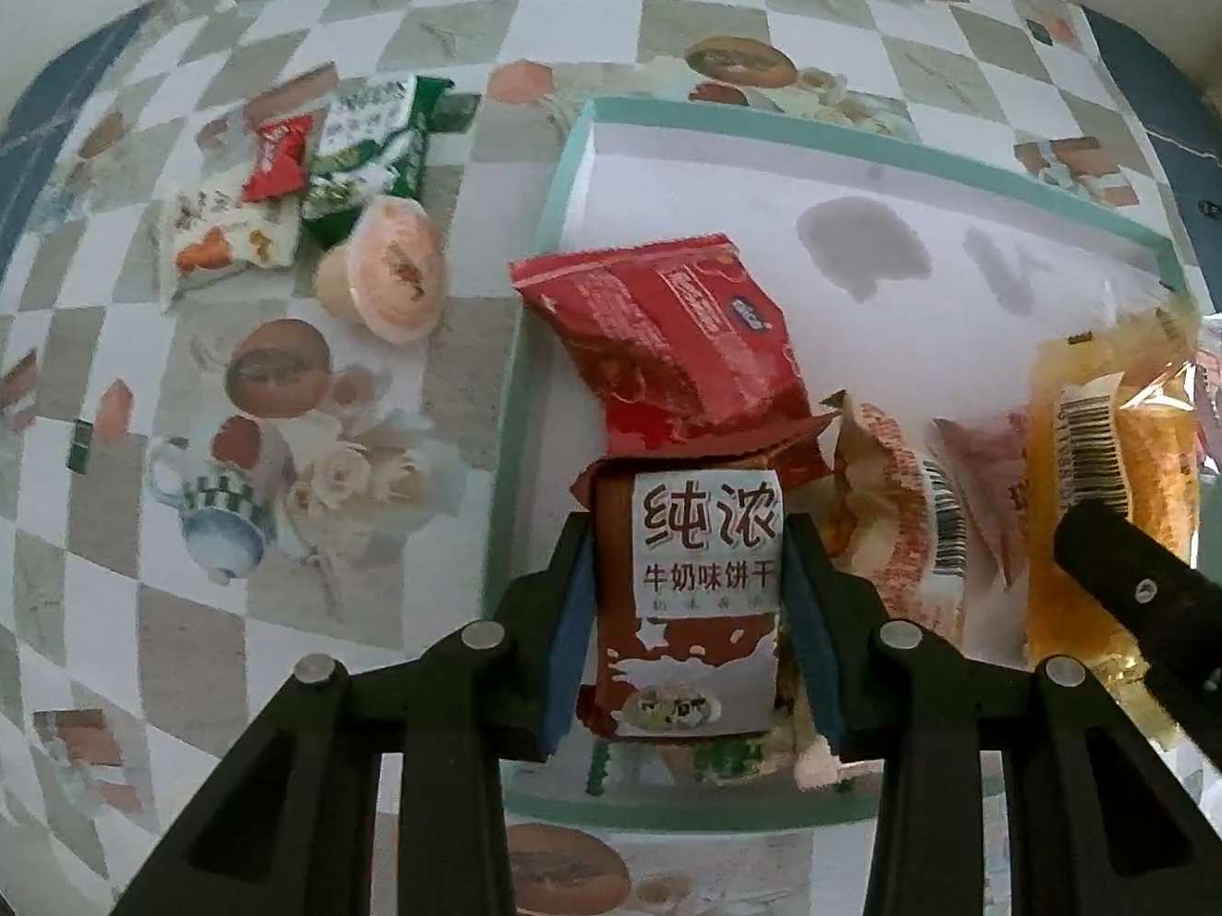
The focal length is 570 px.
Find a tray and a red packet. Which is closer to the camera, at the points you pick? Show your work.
Tray: at (553, 215), depth ≈ 17.5 cm
Red packet: at (678, 332), depth ≈ 14.9 cm
Comparison: 14.9 < 17.5
Closer to the camera: red packet
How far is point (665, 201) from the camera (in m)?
0.207
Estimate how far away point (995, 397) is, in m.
0.196
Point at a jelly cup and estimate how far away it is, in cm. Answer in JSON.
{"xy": [387, 272], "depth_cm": 15.9}
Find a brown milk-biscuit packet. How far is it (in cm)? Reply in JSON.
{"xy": [692, 609], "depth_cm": 10.8}
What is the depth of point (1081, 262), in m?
0.223
